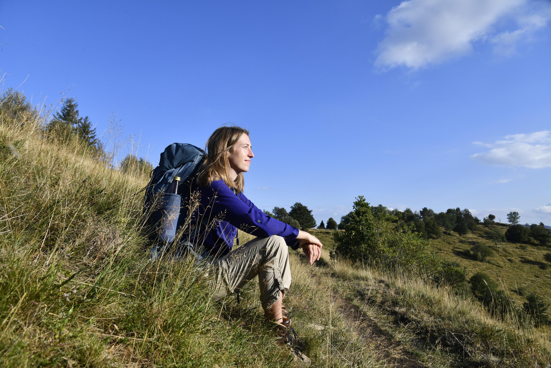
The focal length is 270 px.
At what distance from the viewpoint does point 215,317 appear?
1.88 meters

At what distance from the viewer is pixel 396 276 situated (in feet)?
21.5

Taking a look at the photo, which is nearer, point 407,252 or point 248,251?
point 248,251

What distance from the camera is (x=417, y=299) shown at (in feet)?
13.4

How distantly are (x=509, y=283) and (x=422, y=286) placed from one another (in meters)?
51.0

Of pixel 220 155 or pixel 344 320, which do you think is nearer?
pixel 220 155

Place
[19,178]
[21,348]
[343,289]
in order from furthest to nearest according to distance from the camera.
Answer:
[343,289]
[19,178]
[21,348]

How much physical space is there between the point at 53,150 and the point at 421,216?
85.5 metres

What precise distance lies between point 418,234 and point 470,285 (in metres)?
14.0

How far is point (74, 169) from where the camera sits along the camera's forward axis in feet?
10.6

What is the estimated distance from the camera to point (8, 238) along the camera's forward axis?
5.52ft

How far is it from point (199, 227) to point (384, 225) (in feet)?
61.6

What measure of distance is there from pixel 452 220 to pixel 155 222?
268 feet

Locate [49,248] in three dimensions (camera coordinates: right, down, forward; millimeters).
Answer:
(-1534, 438, 1854)

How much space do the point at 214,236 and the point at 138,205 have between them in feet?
3.76

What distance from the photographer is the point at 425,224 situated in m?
65.4

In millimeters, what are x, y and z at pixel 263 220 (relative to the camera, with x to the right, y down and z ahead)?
(-96, 284, 2137)

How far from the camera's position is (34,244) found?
1.74 m

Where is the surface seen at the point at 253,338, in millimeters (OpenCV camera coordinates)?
(-154, 1097, 1947)

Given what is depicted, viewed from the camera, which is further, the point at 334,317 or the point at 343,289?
the point at 343,289

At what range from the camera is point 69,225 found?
183cm

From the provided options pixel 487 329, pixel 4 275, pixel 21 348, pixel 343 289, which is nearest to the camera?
pixel 21 348

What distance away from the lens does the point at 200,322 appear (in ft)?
5.13
